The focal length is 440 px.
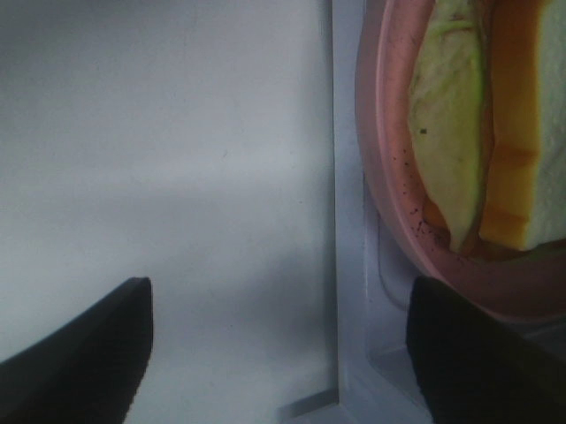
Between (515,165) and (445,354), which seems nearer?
(445,354)

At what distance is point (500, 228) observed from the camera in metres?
0.185

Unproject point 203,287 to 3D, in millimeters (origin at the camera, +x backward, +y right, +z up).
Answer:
(-239, -42, -50)

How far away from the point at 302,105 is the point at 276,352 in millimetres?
144

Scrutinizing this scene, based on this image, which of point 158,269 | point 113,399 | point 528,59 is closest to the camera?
point 113,399

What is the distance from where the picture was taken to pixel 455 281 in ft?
0.663

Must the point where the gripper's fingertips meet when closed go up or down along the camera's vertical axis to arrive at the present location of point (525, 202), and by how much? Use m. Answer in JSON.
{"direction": "up", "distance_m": 0.028}

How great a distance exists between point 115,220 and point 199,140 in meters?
0.057

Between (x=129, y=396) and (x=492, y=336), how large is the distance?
0.081 meters

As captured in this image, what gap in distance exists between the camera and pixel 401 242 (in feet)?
0.618

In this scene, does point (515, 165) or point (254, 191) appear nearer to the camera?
point (515, 165)

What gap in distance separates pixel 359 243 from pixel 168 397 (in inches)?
5.23

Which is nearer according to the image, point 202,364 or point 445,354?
point 445,354

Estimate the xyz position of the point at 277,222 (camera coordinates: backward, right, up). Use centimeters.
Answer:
(-24.9, -0.3, -1.6)

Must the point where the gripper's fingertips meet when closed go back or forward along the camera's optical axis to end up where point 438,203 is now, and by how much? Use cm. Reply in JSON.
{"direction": "forward", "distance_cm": 7.4}

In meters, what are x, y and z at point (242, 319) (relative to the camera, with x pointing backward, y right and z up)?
(-0.250, -0.022, -0.071)

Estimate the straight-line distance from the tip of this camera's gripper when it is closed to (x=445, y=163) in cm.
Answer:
11.1

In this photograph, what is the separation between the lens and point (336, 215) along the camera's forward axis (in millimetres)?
244

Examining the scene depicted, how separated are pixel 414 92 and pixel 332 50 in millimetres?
71

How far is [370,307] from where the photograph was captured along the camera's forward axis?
0.225 meters

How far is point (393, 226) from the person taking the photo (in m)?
0.187

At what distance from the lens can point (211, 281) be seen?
24.0 cm

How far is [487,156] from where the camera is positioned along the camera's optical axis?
0.193 meters

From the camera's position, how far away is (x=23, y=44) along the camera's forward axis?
0.632 feet

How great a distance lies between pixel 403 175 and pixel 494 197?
0.127 ft

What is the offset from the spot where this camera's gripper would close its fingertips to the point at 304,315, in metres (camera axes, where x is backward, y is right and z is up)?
(-0.144, 0.013, -0.041)

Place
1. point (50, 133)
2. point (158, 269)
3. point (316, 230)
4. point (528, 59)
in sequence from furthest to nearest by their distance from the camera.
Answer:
point (316, 230)
point (158, 269)
point (50, 133)
point (528, 59)
